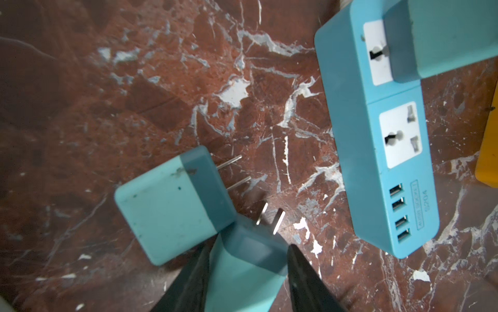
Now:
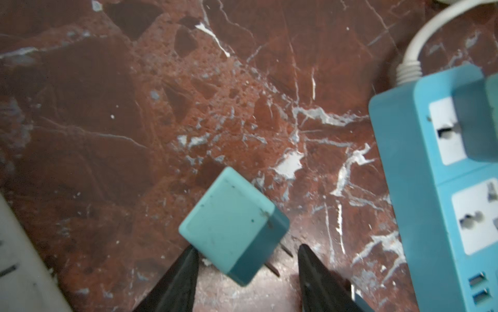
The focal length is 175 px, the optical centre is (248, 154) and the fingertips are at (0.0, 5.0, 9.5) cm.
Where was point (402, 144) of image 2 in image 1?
[341, 71]
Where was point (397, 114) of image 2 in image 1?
[337, 39]
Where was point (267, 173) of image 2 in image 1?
[210, 99]
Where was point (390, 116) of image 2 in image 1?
[332, 43]
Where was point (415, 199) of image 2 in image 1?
[351, 124]
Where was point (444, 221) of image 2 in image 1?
[373, 138]
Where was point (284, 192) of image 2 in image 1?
[230, 121]
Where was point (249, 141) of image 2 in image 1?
[189, 63]
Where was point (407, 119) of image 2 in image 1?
[345, 42]
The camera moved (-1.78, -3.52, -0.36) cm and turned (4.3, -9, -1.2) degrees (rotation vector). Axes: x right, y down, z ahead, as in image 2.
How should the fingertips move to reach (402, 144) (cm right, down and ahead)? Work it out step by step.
In image 1: (341, 71)
Lens distortion: small
Corrected for the turn = (341, 71) rotated by (-4.3, 9, 1.2) degrees = (378, 81)
Shift in y = 81 - 144 = -63 px
Pixels from centre = 81 - 154 = -73 px
Depth = (focal length * move down - pixels from centre * move ahead) / shift = (175 * (-3.52) - (-73) * (-0.36)) / (-63) = (-616 - 26.28) / (-63) = -642.28 / (-63) = 10.2 cm
Right of the camera = (x - centre x) * depth / focal length = (402 - 248) * 10.2 / 175 = 9.0 cm
Down from the camera = (y - centre y) * depth / focal length = (144 - 154) * 10.2 / 175 = -0.6 cm
From the fingertips = (right, down, depth) - fingertips = (9.0, -0.6, 10.2) - (0.0, 5.0, 9.5) = (9.0, -5.6, 0.7) cm
Would the fingertips close on that exact spot? no
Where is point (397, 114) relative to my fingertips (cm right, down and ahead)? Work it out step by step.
In image 1: (337, 39)
Lens distortion: small
Corrected for the turn = (337, 39) rotated by (-4.3, 9, 1.2) degrees = (372, 49)
Shift in y = 49 - 114 = -65 px
Pixels from centre = 49 - 154 = -105 px
Depth = (focal length * move down - pixels from centre * move ahead) / shift = (175 * (-3.52) - (-105) * (-0.36)) / (-65) = (-616 - 37.8) / (-65) = -653.8 / (-65) = 10.1 cm
Right of the camera = (x - centre x) * depth / focal length = (397 - 248) * 10.1 / 175 = 8.6 cm
Down from the camera = (y - centre y) * depth / focal length = (114 - 154) * 10.1 / 175 = -2.3 cm
From the fingertips = (right, down, depth) - fingertips = (8.6, -2.3, 10.1) - (0.0, 5.0, 9.5) = (8.6, -7.3, 0.6) cm
Would the fingertips close on that exact spot? no
